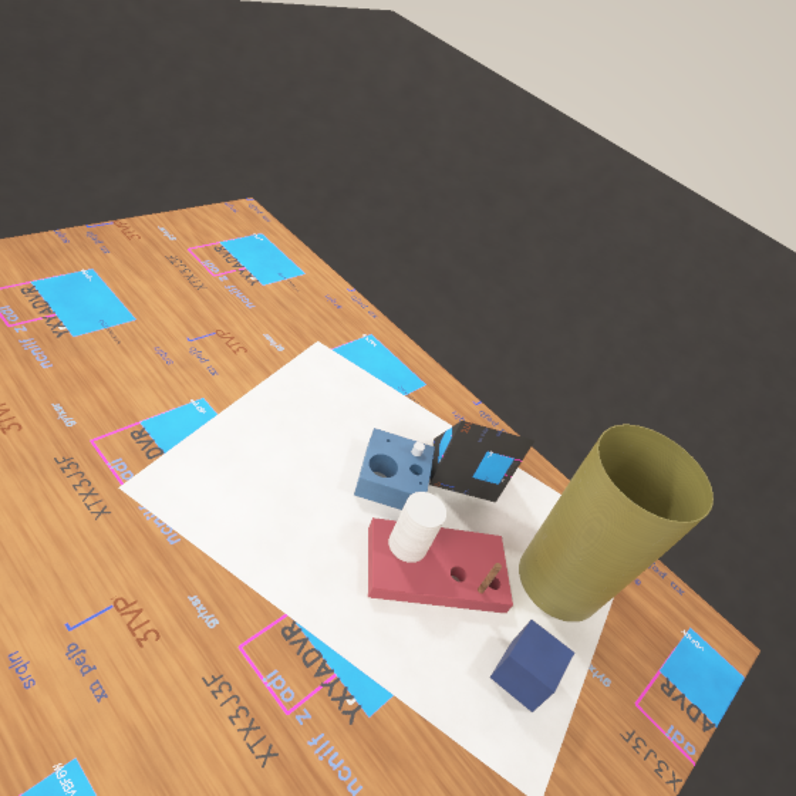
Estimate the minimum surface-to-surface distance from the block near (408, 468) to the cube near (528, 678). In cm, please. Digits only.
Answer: 17.1
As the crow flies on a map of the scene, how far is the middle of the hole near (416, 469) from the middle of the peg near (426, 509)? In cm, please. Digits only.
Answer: 9.6
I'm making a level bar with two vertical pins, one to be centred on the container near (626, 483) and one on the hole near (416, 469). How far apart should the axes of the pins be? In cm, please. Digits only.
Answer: 20.5
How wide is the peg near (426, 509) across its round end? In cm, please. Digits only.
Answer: 4.3
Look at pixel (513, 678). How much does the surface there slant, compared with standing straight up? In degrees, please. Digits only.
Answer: 0
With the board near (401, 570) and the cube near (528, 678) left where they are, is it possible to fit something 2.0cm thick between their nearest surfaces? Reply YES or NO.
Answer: YES
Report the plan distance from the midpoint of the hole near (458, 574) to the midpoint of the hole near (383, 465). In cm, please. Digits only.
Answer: 14.8
